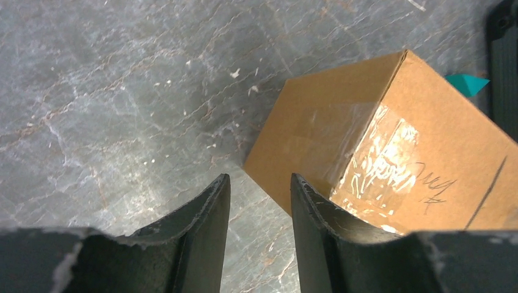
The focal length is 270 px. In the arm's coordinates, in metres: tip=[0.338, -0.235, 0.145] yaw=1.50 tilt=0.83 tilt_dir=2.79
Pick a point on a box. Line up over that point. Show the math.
Box: pixel (396, 149)
Going straight down, the gripper lands at: (223, 153)
Offset right in the image: about 0.073 m
Offset up in the image: about 0.016 m
Image right, in the arm's axes = (cos(yaw), sin(yaw)) = (cos(1.50), sin(1.50)) = (0.071, 0.997)
Image up, in the arm's axes = (-sin(yaw), cos(yaw)) = (-0.997, 0.071)
Move = offset right * image right + offset up * image up = 0.073 * (0.071, 0.997) + 0.016 * (-0.997, 0.071) = (-0.011, 0.074) m
Goal = tip + move = (0.338, -0.235) + (-0.011, 0.074) = (0.327, -0.161) m
Distance to move = sqrt((-0.011)^2 + 0.074^2) = 0.075 m
Lined up before the move (within 0.02 m)? 0.075 >= 0.02, so no
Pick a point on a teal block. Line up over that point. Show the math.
Teal block: pixel (468, 83)
Going straight down, the gripper lands at: (223, 153)
Offset right in the image: about 0.308 m
Offset up in the image: about 0.078 m
Image right, in the arm's axes = (cos(yaw), sin(yaw)) = (cos(1.50), sin(1.50)) = (0.071, 0.997)
Image up, in the arm's axes = (-sin(yaw), cos(yaw)) = (-0.997, 0.071)
Move = offset right * image right + offset up * image up = 0.308 * (0.071, 0.997) + 0.078 * (-0.997, 0.071) = (-0.056, 0.313) m
Goal = tip + move = (0.338, -0.235) + (-0.056, 0.313) = (0.282, 0.078) m
Distance to move = sqrt((-0.056)^2 + 0.313^2) = 0.318 m
Lined up before the move (within 0.02 m)? 0.318 >= 0.02, so no
